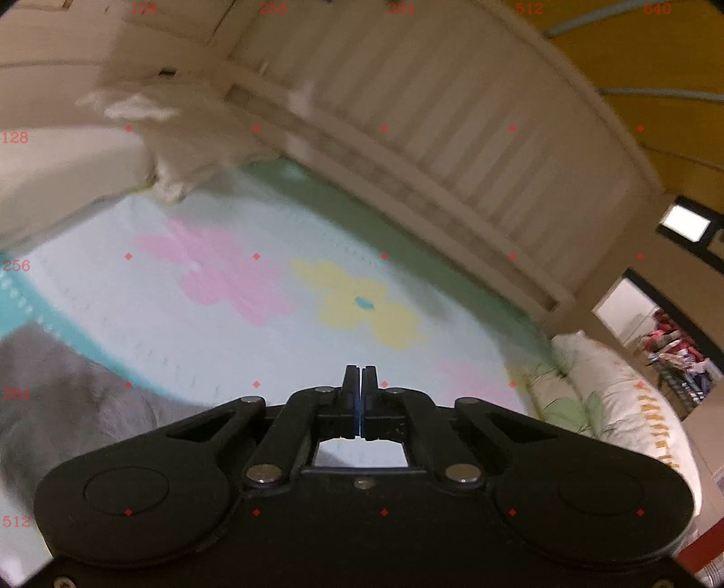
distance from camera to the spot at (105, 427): 20 centimetres.
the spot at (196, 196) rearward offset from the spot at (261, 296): 10 centimetres.
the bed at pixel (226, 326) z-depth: 43 centimetres.
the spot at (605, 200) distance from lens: 112 centimetres.
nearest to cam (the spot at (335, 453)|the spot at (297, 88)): The spot at (335, 453).
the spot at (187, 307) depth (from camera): 41 centimetres.
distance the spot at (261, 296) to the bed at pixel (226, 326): 12 centimetres.
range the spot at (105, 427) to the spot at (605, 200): 164 centimetres.
